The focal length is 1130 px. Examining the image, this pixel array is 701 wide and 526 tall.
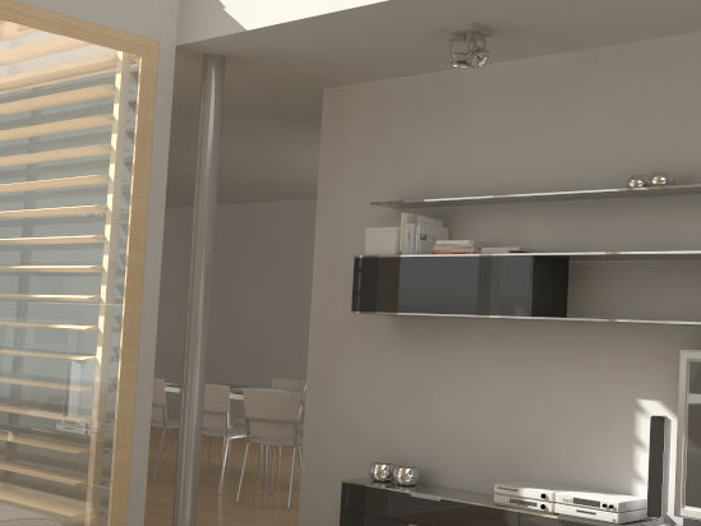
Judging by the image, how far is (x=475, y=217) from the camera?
5.94 m

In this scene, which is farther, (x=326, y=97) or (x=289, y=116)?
(x=289, y=116)

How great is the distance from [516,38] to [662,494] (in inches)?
88.6

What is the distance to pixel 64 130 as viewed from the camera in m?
5.62

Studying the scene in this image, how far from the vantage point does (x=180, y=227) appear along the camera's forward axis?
14.2 metres

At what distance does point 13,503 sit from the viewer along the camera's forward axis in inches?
214

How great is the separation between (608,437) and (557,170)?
1.34 m

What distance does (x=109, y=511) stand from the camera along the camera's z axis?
19.0 feet

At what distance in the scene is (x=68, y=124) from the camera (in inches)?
222

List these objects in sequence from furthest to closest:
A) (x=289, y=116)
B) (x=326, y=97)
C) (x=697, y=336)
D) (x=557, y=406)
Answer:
(x=289, y=116) → (x=326, y=97) → (x=557, y=406) → (x=697, y=336)

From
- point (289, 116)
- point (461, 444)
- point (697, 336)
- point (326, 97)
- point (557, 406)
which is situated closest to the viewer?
point (697, 336)

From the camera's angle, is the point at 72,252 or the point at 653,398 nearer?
the point at 653,398

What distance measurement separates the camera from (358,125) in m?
6.63

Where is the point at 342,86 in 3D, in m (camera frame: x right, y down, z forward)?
(-0.04, -1.05, 6.75)

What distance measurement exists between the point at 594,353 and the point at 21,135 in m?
2.88

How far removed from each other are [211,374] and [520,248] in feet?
28.4

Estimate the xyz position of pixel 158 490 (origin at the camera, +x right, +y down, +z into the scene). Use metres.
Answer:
(-1.42, 1.70, 8.64)

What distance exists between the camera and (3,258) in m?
5.40

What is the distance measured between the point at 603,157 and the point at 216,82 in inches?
84.2

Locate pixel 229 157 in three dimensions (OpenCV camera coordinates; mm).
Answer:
(-1032, -905, 9897)

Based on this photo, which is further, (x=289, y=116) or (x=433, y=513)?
(x=289, y=116)

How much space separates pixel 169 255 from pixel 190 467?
8499 millimetres

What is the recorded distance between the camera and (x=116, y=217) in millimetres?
5819
